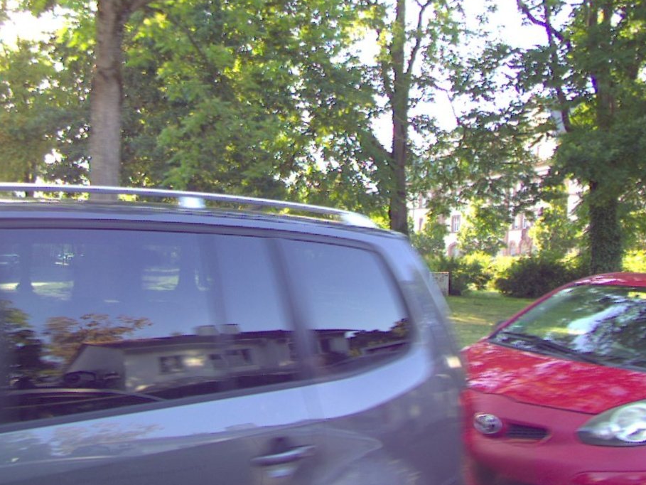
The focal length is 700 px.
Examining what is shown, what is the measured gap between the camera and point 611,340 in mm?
5774

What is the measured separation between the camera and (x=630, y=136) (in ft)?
54.7

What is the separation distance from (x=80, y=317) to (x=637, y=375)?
2966 millimetres

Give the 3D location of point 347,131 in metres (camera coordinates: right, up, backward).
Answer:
(0.63, 3.18, -21.74)

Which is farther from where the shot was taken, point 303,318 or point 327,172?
point 327,172

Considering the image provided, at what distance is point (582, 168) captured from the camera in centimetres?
1610

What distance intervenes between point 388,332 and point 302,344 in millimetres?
412

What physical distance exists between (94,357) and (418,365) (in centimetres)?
127

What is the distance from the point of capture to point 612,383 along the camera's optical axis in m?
4.02

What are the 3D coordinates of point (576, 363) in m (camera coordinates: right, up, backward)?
(1.39, -0.66, -4.22)

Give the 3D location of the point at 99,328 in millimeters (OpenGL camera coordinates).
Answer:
(-873, -325, -2629)

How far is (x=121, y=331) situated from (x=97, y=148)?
787cm

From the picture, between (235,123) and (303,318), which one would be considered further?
(235,123)

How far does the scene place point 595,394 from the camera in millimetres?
3958

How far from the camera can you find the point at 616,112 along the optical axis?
1938 cm

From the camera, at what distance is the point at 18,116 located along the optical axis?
71.0ft

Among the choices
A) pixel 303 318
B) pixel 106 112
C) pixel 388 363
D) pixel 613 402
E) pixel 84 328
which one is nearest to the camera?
pixel 303 318

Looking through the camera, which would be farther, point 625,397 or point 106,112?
point 106,112

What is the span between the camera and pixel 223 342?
2193 mm

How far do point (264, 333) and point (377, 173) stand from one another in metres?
20.3

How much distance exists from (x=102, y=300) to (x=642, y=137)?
15.3 meters

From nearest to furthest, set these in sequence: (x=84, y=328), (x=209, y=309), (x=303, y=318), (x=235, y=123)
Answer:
(x=209, y=309) < (x=303, y=318) < (x=84, y=328) < (x=235, y=123)

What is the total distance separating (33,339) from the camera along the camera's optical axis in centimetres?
306
